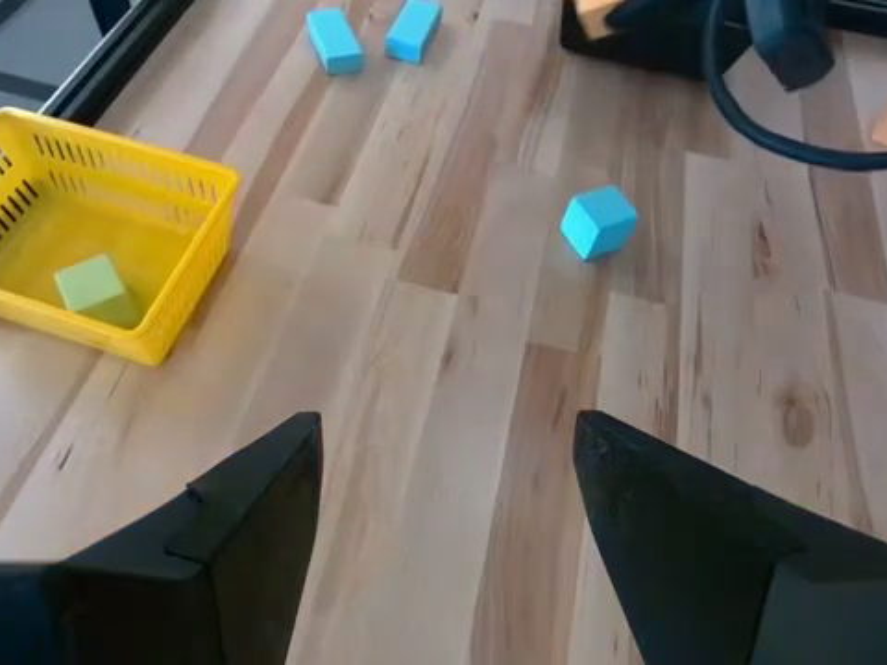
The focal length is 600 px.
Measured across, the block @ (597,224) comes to 1.7 inches.
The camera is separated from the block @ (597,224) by 14.2 inches.
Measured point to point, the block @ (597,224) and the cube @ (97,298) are 11.3 inches apart.
